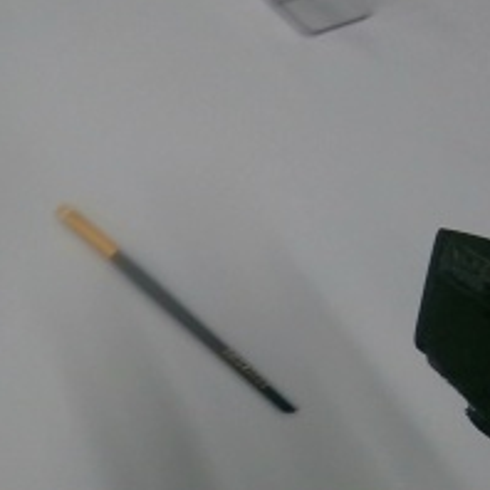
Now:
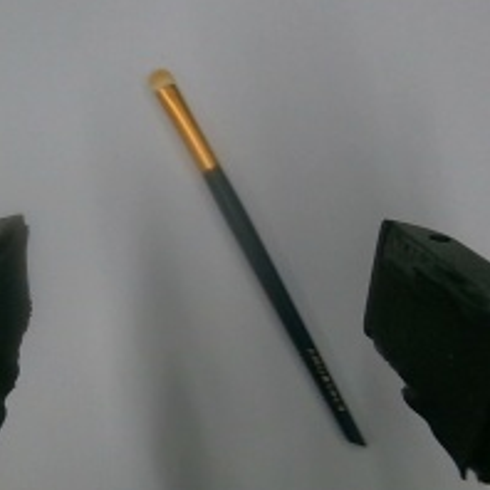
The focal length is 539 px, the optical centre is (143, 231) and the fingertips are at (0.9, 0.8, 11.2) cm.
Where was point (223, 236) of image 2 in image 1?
[135, 295]
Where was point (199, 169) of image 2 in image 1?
[103, 257]
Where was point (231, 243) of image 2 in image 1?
[143, 298]
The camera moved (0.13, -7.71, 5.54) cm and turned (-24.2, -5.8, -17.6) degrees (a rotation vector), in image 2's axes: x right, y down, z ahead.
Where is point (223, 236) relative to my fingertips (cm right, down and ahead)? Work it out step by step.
Same point in image 1: (135, 295)
Lens distortion: small
With the camera's turn undone = (135, 295) rotated by (24.2, 5.8, 17.6) degrees = (207, 68)
Parallax in y = 68 - 236 = -168 px
Pixels from centre = 68 - 231 = -163 px
Depth = (focal length * move down - pixels from centre * move ahead) / parallax = (539 * (-7.71) - (-163) * 5.54) / (-168) = (-4155.69 - (-903.02)) / (-168) = -3252.67 / (-168) = 19.4 cm
Right of the camera = (x - centre x) * depth / focal length = (223 - 143) * 19.4 / 539 = 2.9 cm
Down from the camera = (y - centre y) * depth / focal length = (236 - 231) * 19.4 / 539 = 0.2 cm
Offset = (right, down, depth) - fingertips = (2.9, 0.2, 19.4) - (0.9, 0.8, 11.2) = (2.0, -0.6, 8.2) cm
Between the fingers? no
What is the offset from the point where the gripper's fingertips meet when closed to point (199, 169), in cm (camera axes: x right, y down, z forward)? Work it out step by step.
Same point in image 1: (103, 257)
Lens distortion: small
With the camera's turn undone = (103, 257) rotated by (24.2, 5.8, 17.6) degrees = (187, 17)
Parallax in y = 17 - 169 = -152 px
Pixels from centre = 17 - 231 = -214 px
Depth = (focal length * move down - pixels from centre * move ahead) / parallax = (539 * (-7.71) - (-214) * 5.54) / (-152) = (-4155.69 - (-1185.56)) / (-152) = -2970.13 / (-152) = 19.5 cm
Right of the camera = (x - centre x) * depth / focal length = (199 - 143) * 19.5 / 539 = 2.0 cm
Down from the camera = (y - centre y) * depth / focal length = (169 - 231) * 19.5 / 539 = -2.2 cm
Offset = (right, down, depth) - fingertips = (2.0, -2.2, 19.5) - (0.9, 0.8, 11.2) = (1.1, -3.0, 8.3) cm
Between the fingers? no
